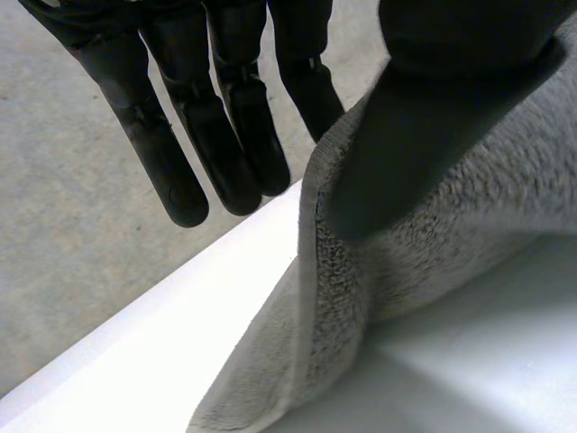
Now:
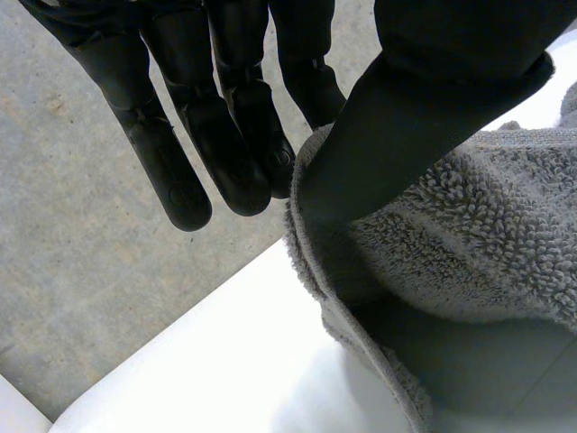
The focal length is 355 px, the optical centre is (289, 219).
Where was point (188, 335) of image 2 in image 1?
[129, 326]
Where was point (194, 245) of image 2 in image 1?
[140, 234]
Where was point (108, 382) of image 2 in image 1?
[42, 375]
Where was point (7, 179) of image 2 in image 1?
out of view
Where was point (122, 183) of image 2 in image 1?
[62, 167]
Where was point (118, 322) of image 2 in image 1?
[56, 312]
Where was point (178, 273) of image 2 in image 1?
[122, 263]
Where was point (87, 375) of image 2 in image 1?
[19, 369]
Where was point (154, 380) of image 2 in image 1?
[88, 372]
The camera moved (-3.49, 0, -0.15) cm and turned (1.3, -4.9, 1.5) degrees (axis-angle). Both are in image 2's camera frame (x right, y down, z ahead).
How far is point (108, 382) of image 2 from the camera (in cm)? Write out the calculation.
Same point in image 1: (42, 375)
Lens distortion: small
With the camera's turn undone = (42, 375) rotated by (-1.3, 4.9, -1.5) degrees = (86, 382)
Disparity in x = 86 - 108 = -22 px
Pixels from centre = 86 - 289 = -203 px
Depth = (focal length · move right - pixels from centre · move ahead) / disparity = (355 · (-3.49) - (-203) · (-0.15)) / (-22) = (-1238.95 - 30.45) / (-22) = -1269.4 / (-22) = 57.7 cm
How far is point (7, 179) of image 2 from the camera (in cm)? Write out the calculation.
Same point in image 1: out of view, so can't triangulate
Depth ≈ 54.9 cm
